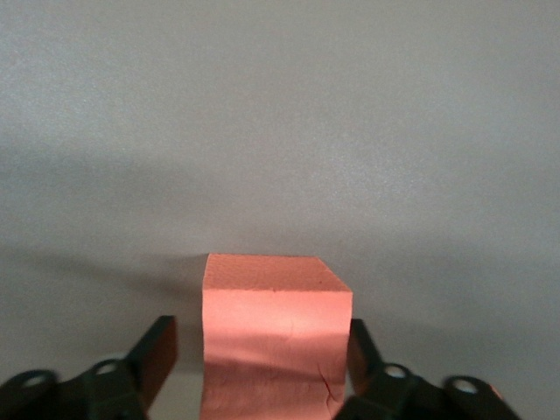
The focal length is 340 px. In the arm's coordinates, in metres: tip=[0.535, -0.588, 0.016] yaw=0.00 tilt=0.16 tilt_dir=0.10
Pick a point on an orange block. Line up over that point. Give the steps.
Orange block: at (276, 312)
Spot straight below the gripper: (261, 341)
Gap right in the image ≈ 0.003 m
Gap up in the image ≈ 0.029 m
Image right, in the arm's axes = (cos(yaw), sin(yaw)) = (cos(0.00), sin(0.00)) = (1.000, 0.000)
Image up, in the arm's axes = (-sin(yaw), cos(yaw)) = (0.000, 1.000)
Move = gap right × image right + gap up × image up = 0.003 × (1.000, 0.000) + 0.029 × (0.000, 1.000) = (0.003, 0.029) m
Goal = tip + move = (0.535, -0.588) + (0.003, 0.029) = (0.538, -0.559) m
Distance to move = √(0.003² + 0.029²) = 0.029 m
Lined up before the move (within 0.02 m)? 0.029 ≥ 0.02, so no
